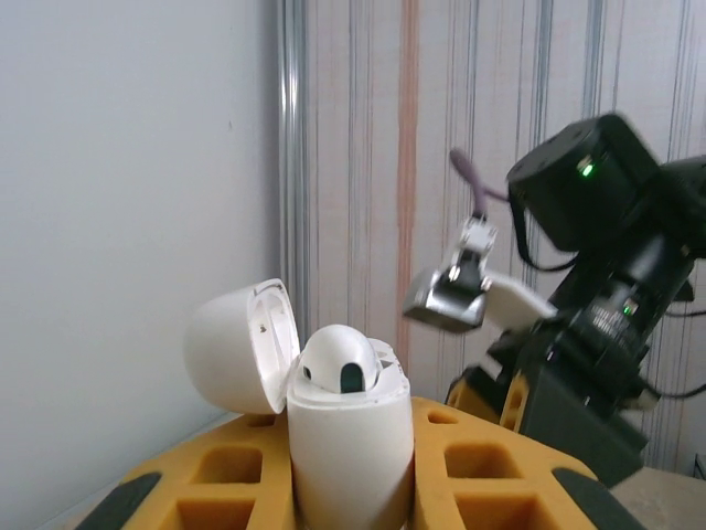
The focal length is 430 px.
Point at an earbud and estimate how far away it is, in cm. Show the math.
Pixel: (339, 361)
Edges: (306, 343), (377, 378)
Size in the image = sqrt((377 - 306)^2 + (378 - 343)^2) = 79 px
Actual size ≈ 1.3 cm
Depth = focal length * actual size / size in the image = 430 * 1.3 / 79 = 7.1 cm
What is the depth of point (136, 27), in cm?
64.6
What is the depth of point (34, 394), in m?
0.563
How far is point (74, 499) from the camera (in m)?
0.620
